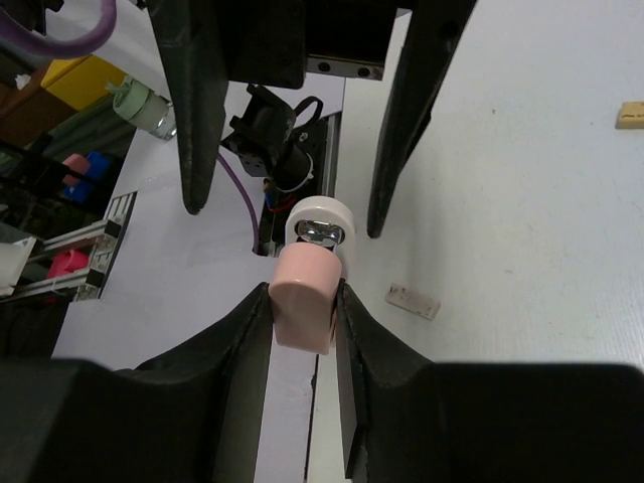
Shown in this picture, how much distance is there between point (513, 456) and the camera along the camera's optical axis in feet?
0.097

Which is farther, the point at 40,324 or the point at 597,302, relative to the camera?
the point at 40,324

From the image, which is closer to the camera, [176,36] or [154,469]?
[154,469]

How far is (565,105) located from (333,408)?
1.307 feet

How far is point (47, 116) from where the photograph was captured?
392.9 cm

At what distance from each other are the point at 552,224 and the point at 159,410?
39.9 centimetres

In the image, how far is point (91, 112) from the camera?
3.894m

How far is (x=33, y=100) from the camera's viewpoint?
3.774 meters

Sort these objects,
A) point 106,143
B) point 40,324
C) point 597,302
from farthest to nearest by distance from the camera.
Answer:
1. point 106,143
2. point 40,324
3. point 597,302

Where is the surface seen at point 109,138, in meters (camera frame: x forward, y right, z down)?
(3.296, -1.799, -0.920)

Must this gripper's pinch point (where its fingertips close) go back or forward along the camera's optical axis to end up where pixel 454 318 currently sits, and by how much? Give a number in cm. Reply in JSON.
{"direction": "forward", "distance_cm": 23.0}

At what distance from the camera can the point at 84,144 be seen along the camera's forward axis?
3608mm

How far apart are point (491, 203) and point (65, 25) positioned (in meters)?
0.445

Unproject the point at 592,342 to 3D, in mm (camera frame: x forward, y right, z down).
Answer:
(313, 217, 77)

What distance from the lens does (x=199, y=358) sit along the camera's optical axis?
0.077 metres

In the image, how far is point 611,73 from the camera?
39.7cm

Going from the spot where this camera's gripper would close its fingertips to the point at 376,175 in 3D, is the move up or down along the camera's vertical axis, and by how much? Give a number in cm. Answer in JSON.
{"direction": "up", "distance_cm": 4.5}

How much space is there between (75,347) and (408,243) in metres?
0.651

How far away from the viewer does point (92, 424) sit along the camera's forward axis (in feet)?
0.117

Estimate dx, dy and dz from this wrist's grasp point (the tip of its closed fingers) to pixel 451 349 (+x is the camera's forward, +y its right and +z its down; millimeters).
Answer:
(219, 127, 79)

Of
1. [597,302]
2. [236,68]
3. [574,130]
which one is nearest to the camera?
[236,68]

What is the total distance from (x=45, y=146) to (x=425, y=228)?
2.345 m

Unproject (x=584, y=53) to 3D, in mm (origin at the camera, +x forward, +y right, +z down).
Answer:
(423, 284, -210)

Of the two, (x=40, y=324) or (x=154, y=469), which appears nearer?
(x=154, y=469)

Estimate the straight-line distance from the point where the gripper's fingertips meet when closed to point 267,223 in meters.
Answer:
0.436

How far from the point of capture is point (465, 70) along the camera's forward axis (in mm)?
502

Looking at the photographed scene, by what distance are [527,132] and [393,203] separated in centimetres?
16.2
